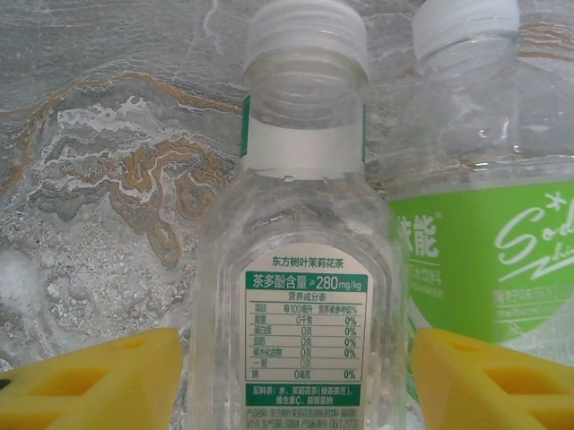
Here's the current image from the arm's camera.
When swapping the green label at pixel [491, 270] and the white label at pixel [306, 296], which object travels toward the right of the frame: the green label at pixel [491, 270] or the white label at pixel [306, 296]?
the white label
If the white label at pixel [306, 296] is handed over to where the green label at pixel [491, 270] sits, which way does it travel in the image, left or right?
right
